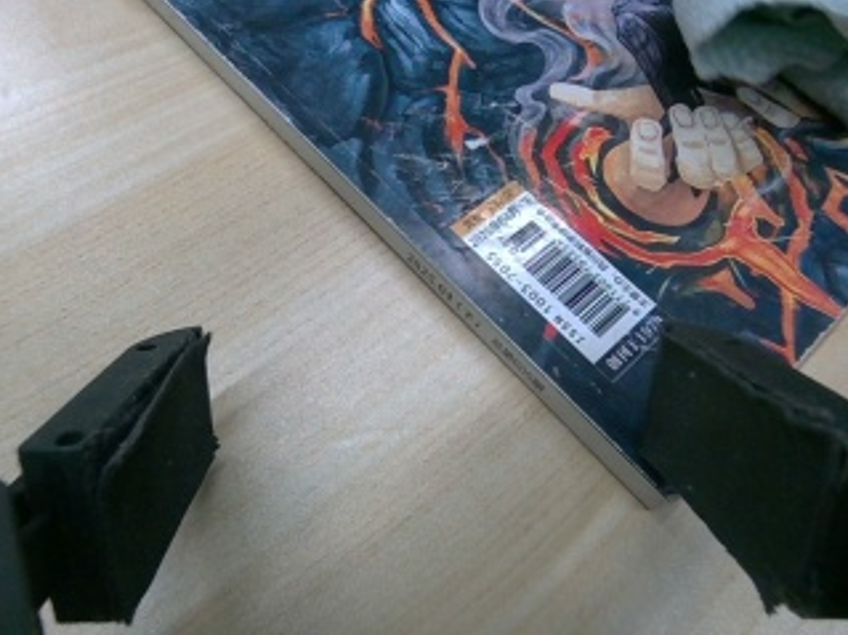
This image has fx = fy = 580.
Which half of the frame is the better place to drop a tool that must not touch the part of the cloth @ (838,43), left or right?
left
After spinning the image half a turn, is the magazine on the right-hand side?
no
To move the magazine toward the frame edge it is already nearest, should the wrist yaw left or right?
left
